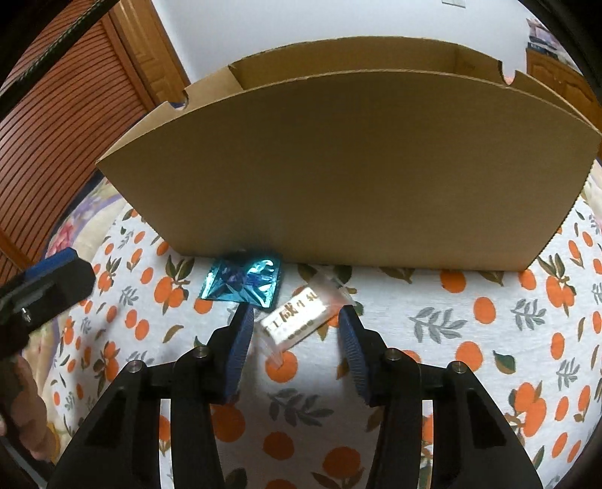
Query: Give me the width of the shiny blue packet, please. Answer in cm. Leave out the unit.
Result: 3.7
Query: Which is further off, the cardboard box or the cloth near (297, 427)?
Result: cloth
